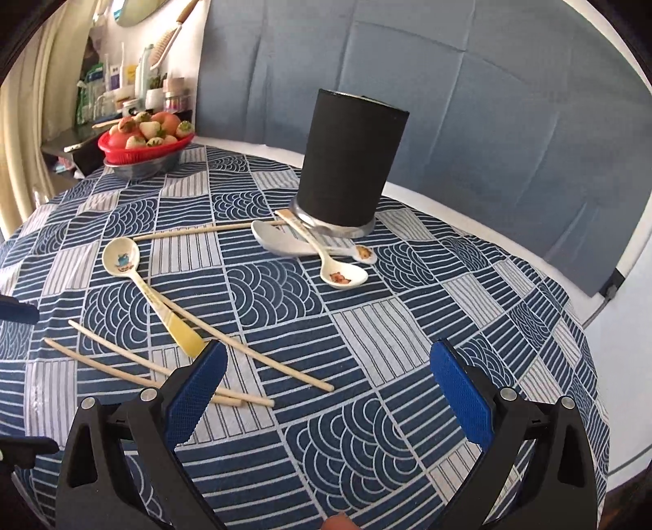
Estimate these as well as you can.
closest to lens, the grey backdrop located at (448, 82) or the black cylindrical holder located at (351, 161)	The black cylindrical holder.
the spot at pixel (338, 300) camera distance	9 inches.
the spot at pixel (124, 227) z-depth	9 inches.
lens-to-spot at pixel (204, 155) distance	16 inches.
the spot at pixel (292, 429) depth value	5 inches.
